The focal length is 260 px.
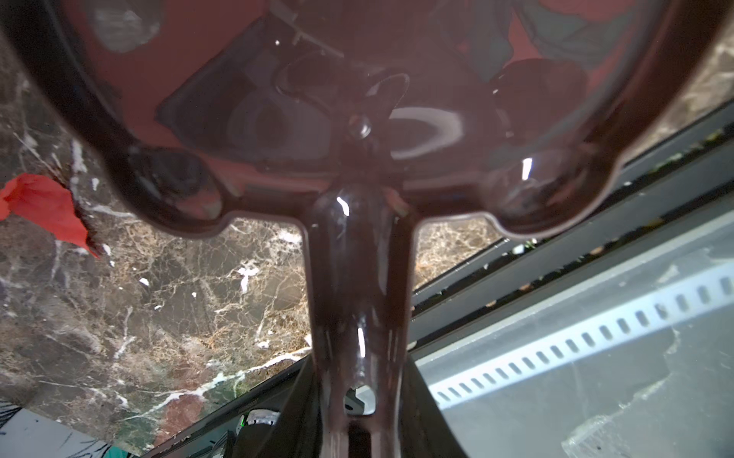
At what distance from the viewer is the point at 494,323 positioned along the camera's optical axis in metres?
0.185

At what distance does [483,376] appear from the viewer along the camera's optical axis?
0.214 meters

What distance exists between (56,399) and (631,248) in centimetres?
55.1

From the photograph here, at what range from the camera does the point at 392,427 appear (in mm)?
63

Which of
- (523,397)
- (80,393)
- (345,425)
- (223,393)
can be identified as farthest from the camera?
(80,393)

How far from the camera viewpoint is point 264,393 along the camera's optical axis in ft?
0.822

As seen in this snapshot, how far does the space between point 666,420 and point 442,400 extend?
19.0 centimetres

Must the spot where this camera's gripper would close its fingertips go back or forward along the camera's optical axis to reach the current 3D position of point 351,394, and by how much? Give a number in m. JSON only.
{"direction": "back", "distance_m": 0.022}

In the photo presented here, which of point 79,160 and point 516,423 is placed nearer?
point 79,160

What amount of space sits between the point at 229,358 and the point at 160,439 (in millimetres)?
218

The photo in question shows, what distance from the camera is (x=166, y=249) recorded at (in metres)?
0.175

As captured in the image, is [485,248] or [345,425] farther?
[485,248]

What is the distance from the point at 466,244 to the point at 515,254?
0.034m

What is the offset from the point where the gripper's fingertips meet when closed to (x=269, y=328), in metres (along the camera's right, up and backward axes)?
(-0.072, -0.029, -0.113)

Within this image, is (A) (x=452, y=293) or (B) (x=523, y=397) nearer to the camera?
(A) (x=452, y=293)

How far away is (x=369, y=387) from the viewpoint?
73mm

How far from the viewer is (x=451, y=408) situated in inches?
9.46

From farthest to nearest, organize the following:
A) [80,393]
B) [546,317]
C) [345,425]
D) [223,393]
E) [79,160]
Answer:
[80,393]
[223,393]
[546,317]
[79,160]
[345,425]

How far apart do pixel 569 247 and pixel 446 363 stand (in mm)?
123

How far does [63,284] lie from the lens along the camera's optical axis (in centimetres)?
19.9

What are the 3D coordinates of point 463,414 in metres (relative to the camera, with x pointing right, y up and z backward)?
(0.098, -0.170, -0.243)

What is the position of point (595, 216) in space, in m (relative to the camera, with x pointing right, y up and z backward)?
(0.131, 0.003, -0.143)

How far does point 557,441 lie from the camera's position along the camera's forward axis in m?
0.252

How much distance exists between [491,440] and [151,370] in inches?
13.54

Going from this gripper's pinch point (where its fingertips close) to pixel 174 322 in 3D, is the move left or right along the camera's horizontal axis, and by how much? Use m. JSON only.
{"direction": "left", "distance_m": 0.152}

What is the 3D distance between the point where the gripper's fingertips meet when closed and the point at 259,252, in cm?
10.6

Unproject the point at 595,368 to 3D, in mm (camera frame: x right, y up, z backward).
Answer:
(182, -106, -198)
